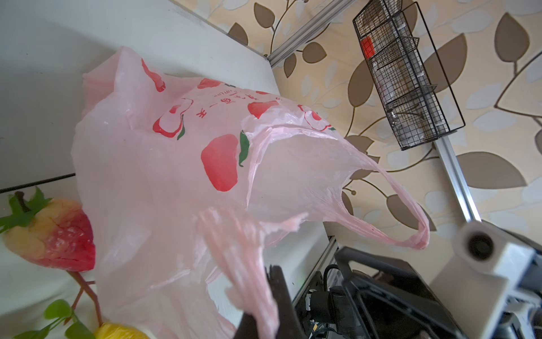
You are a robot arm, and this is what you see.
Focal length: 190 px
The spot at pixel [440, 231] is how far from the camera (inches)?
around 22.6 inches
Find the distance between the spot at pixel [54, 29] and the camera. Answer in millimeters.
around 247 millimeters
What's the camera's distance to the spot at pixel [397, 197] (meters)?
around 0.626 meters
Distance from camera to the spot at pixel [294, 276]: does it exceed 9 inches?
yep
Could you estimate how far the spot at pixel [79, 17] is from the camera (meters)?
around 0.275 meters
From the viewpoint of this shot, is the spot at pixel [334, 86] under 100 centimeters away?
yep
